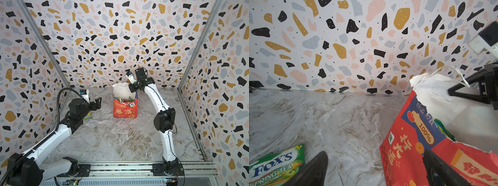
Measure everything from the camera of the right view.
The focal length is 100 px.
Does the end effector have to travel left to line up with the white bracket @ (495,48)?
no
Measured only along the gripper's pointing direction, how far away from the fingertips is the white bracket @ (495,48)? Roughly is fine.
about 0.14 meters
